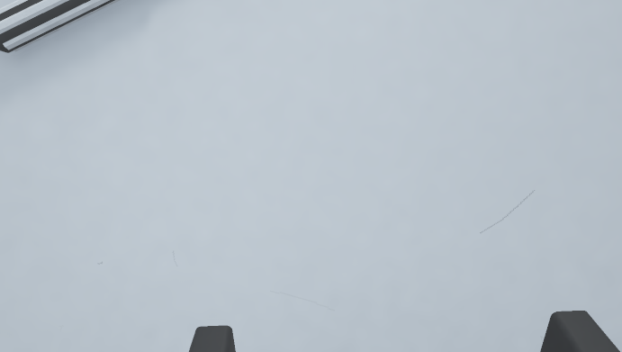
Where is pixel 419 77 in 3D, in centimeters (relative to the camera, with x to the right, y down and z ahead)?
(4.0, -3.6, 17.4)

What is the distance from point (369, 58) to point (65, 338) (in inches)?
5.75

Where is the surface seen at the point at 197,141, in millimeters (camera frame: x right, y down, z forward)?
(-42, -13, 171)

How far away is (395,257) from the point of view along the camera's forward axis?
16.2 cm

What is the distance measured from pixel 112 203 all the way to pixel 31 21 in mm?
74

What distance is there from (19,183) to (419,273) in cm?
14.7

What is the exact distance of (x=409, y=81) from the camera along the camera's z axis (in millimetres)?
174

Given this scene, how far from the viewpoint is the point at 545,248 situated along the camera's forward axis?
162 millimetres

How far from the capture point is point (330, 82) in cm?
17.5

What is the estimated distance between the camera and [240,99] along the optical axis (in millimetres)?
174

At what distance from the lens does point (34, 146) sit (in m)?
0.173

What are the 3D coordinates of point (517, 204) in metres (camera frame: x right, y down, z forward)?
(0.071, 0.010, 0.165)

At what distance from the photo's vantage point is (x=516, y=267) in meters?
0.161

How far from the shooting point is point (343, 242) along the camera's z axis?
16.3 centimetres

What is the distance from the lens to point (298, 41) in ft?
0.584
